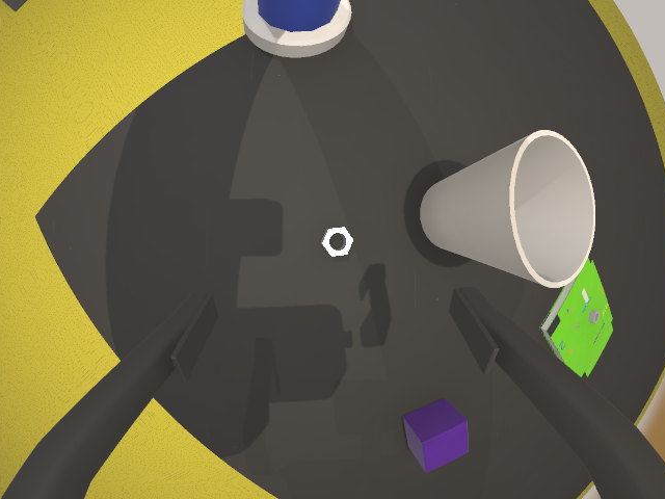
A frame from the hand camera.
From the cup near (540,210), how far is the nut near (344,245)? Measure in cm. Roughly is fine.
about 14 centimeters

Need to know if the book near (576,324) is further from the camera than the cup near (540,210). True or false?
true

between point (525,290) and the block near (436,434) which is further from camera
point (525,290)

What depth does the camera see point (204,270) at? Measure in cm. Roughly is fine.
about 20 centimeters

What distance is the nut near (344,245) from the camera at? Measure in cm. Roughly is fine.
about 21 centimeters

Which of these is closer to the viewer: point (441,399) or point (137,226)?
point (137,226)

what is distance of point (314,28) to the camera
Measure in cm. Roughly is fine.
about 18 centimeters

I'm wondering how far the book near (576,324) is from the block near (436,434). Measure in cm. Roughly is fine.
about 23 centimeters

